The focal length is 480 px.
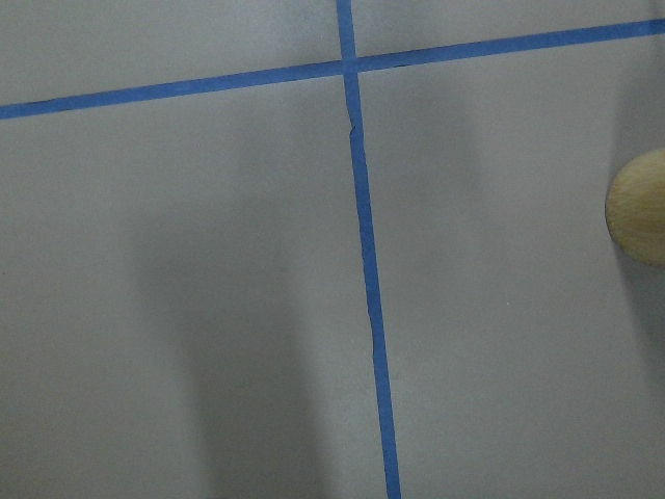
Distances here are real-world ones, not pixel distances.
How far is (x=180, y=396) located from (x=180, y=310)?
0.212 feet

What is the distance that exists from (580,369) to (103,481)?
362mm

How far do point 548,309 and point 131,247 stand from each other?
0.303 meters

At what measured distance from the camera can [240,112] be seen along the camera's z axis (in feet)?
1.127

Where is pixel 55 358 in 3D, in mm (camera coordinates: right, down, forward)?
(-209, 83, 360)

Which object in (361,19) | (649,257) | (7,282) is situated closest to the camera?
(649,257)

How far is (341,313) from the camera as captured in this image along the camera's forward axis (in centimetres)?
34.7

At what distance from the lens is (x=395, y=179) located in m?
0.340

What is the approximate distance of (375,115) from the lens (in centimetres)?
33.9

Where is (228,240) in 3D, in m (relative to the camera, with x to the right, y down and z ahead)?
(-0.077, -0.005, 0.349)

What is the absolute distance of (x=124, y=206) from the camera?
35.2 cm

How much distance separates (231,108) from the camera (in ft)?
1.127

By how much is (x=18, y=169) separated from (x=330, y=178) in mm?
232

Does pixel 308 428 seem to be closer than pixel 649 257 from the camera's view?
No

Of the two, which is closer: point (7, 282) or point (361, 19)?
point (361, 19)

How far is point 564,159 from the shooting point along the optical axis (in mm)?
333

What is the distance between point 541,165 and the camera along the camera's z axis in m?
0.334

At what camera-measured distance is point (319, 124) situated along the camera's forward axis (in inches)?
13.42

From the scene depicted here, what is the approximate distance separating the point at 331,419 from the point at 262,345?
0.074 meters

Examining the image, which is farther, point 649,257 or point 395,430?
point 395,430

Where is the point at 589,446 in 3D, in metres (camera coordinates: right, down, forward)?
(0.183, 0.142, 0.343)

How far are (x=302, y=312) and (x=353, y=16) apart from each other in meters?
0.212

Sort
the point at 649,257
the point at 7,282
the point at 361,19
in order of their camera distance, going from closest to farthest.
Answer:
the point at 649,257
the point at 361,19
the point at 7,282
